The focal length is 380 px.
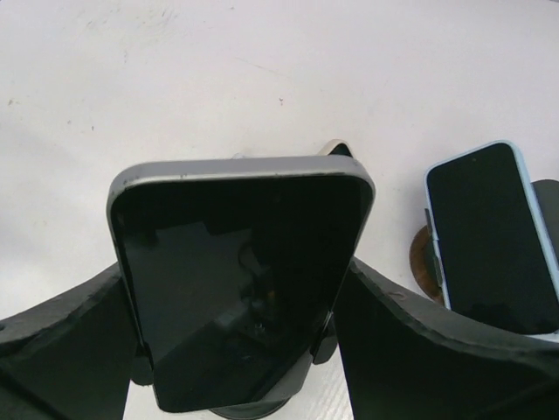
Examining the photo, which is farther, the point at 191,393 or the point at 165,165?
the point at 191,393

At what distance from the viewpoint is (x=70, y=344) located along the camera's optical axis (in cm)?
7.5

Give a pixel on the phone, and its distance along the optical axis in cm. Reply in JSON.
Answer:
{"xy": [237, 297], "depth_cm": 12.2}

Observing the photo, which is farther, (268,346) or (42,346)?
(268,346)

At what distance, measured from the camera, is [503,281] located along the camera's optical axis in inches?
11.29

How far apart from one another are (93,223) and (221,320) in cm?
34.0

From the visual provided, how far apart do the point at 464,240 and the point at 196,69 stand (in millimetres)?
378

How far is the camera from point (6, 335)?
0.208 feet

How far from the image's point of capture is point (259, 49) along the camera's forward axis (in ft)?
1.66

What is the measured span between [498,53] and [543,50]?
53 millimetres

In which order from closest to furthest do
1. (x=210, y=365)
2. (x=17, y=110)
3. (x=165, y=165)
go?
(x=165, y=165) < (x=210, y=365) < (x=17, y=110)

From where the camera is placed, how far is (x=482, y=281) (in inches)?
11.71

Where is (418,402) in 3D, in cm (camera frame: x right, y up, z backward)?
(2.9, -4.0, -8.0)

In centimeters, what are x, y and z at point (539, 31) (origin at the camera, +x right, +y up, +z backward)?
(32.5, 22.3, -50.4)

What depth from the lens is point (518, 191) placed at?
29.7 cm

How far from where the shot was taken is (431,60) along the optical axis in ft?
1.61

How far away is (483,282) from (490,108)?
0.831ft

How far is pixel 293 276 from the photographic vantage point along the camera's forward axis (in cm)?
12.1
